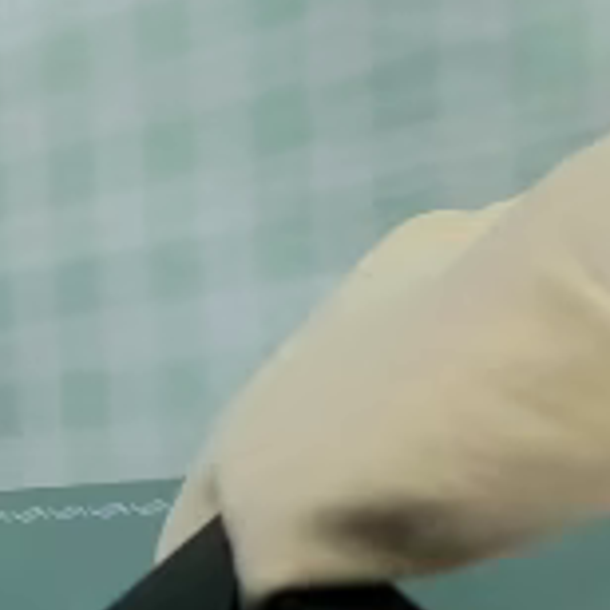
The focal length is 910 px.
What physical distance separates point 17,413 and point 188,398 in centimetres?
14.2

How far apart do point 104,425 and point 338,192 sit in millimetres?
228

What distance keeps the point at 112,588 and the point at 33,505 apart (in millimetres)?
87

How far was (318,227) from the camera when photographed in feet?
1.827

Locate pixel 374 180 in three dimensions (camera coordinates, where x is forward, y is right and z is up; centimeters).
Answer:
(54.3, 4.1, 7.3)

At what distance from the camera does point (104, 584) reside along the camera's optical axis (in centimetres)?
60.2

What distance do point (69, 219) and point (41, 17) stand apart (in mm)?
143

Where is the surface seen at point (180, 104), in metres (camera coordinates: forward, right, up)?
(0.593, -0.081, 0.130)

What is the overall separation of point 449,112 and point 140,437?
28.7 centimetres

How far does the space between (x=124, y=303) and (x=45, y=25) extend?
0.669 ft

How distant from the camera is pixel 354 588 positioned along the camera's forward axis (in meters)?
0.147

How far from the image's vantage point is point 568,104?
50.1cm

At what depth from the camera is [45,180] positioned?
63.5 cm

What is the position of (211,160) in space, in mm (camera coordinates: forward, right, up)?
(584, -60, 93)

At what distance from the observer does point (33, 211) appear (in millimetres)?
639

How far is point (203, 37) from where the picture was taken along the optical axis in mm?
588

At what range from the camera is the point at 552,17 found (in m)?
0.505

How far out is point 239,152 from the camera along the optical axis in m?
0.577
